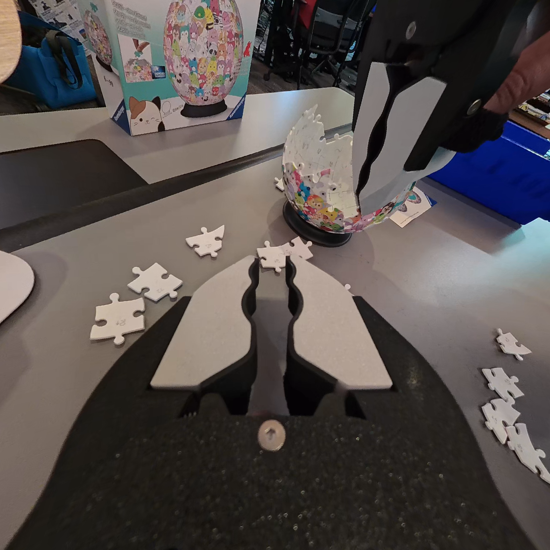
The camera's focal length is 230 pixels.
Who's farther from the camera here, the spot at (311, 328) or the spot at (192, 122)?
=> the spot at (192, 122)
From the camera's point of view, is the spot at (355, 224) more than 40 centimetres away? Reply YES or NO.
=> NO
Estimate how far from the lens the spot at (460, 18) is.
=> 9.1 centimetres
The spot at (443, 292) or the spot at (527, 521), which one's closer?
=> the spot at (527, 521)
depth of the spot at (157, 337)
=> 7.6 centimetres
